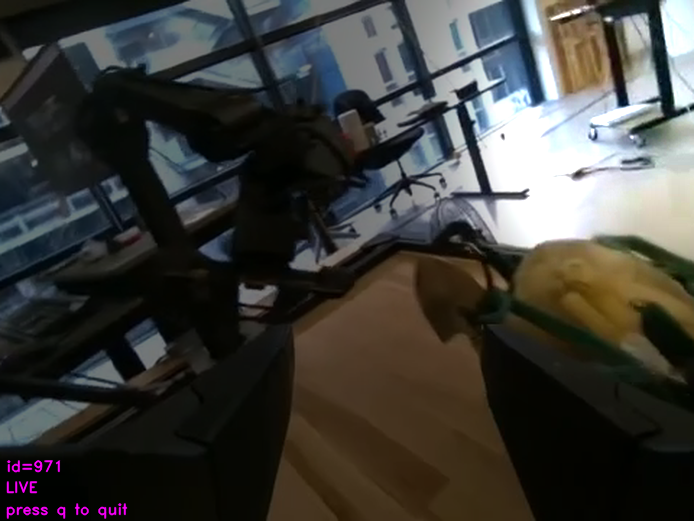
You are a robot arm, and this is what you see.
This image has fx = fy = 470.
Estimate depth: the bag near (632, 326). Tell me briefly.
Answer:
Maybe 29.7 cm.
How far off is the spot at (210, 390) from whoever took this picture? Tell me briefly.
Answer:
About 7.2 cm.
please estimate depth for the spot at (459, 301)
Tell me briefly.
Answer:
Its depth is about 33.9 cm.
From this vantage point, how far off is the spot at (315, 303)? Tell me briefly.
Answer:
Somewhere near 82.8 cm.
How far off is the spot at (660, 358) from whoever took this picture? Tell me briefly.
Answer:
It's 25.3 cm away.
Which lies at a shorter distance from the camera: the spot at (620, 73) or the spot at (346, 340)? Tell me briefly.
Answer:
The spot at (346, 340) is nearer the lens.
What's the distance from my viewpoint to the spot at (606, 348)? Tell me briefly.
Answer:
27.5 cm.
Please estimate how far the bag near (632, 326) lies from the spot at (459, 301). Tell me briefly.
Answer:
Approximately 11.1 cm.
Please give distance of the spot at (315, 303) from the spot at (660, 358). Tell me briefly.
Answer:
About 61.8 cm, straight-line.
